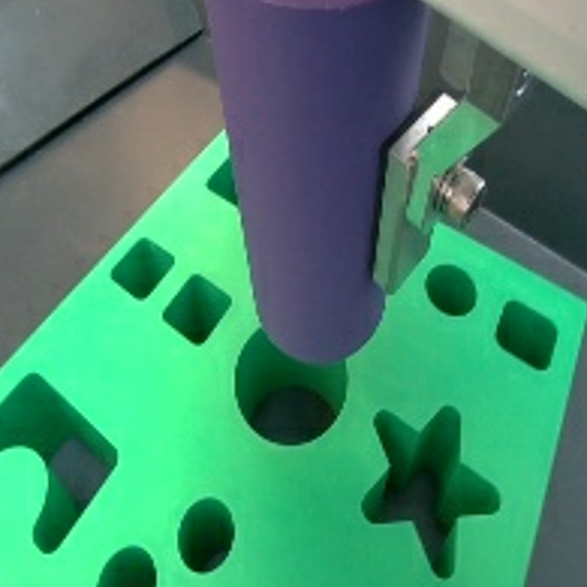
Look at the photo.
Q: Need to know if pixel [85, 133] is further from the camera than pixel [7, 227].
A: Yes.
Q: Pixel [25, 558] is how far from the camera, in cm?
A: 18.3 cm.
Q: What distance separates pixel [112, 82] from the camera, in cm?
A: 41.5 cm.
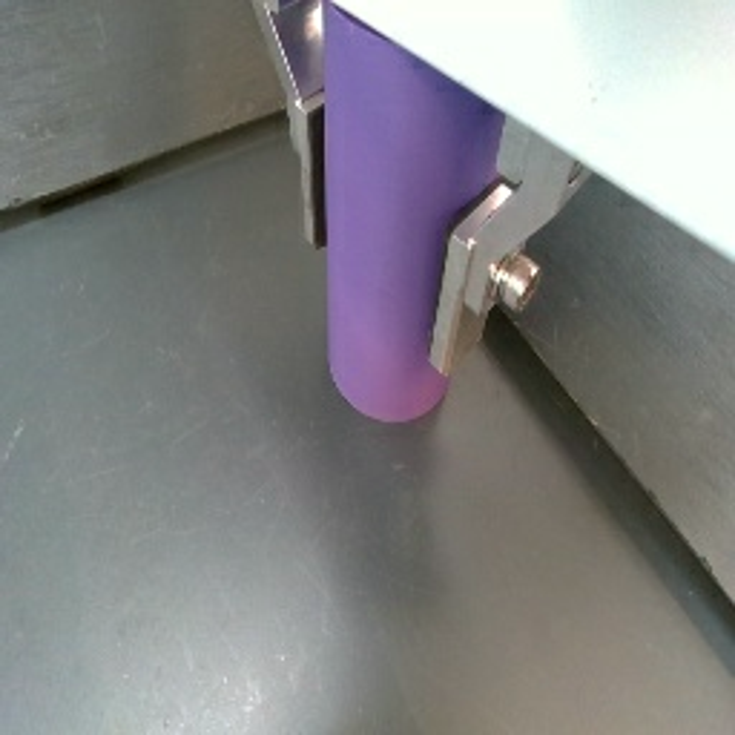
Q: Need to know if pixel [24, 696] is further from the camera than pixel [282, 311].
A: No.
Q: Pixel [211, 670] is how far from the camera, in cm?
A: 12.6 cm.
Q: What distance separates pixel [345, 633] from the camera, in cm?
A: 13.2 cm.
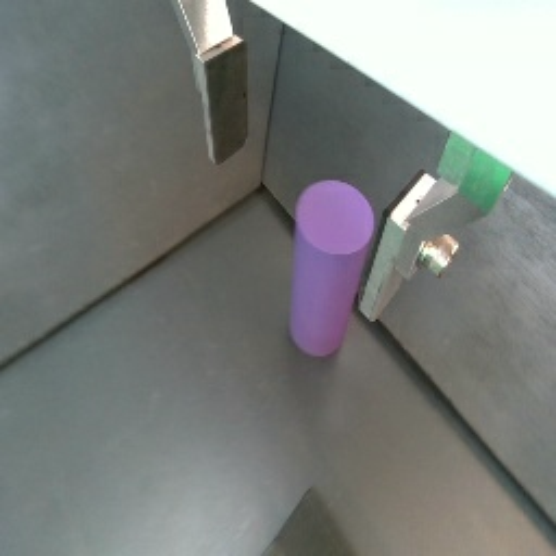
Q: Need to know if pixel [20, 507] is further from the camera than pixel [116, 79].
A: No.
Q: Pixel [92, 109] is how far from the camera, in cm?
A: 28.4 cm.
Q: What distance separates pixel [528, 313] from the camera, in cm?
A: 23.3 cm.
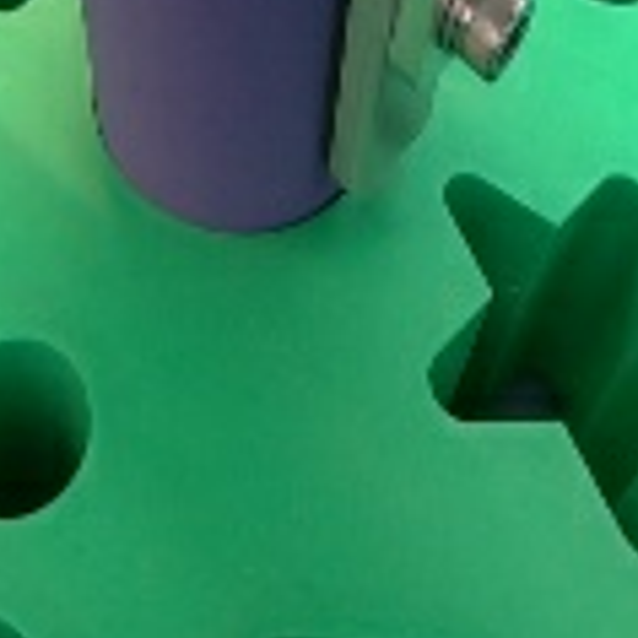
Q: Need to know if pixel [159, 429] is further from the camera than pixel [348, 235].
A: No.
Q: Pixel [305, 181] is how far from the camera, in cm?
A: 13.7 cm.
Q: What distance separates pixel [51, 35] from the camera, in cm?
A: 15.4 cm.
